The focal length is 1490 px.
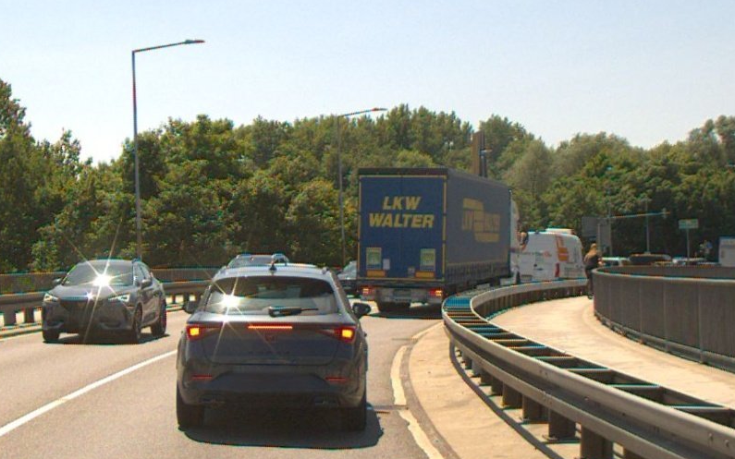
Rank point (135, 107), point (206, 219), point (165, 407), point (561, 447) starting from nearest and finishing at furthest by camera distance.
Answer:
point (561, 447) < point (165, 407) < point (135, 107) < point (206, 219)

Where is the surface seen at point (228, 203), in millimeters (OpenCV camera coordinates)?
(-7071, -1256, 76227)

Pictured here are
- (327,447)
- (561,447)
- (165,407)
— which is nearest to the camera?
(561,447)

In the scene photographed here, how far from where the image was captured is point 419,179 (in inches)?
1679

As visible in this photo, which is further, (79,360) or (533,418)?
(79,360)

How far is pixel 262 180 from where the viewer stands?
249 ft

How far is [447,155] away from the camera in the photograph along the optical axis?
1672 inches

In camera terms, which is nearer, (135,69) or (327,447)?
(327,447)

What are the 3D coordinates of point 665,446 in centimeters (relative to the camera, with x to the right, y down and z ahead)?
(150, 105, 781)

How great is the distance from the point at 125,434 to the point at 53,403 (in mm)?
2974

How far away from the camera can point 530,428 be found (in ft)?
40.9

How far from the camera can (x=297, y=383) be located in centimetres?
1254

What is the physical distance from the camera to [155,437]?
12.7m

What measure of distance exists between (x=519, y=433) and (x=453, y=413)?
2053 millimetres

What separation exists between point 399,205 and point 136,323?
627 inches

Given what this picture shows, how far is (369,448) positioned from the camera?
12242 mm

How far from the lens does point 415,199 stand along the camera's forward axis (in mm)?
42701

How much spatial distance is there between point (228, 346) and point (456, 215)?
105ft

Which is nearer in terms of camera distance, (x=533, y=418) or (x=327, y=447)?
(x=327, y=447)

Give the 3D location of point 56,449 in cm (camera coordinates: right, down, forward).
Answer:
(-248, 168, 1176)

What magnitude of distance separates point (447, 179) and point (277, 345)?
3014cm

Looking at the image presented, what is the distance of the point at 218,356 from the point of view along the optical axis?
40.8 feet

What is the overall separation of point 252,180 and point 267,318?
63523mm
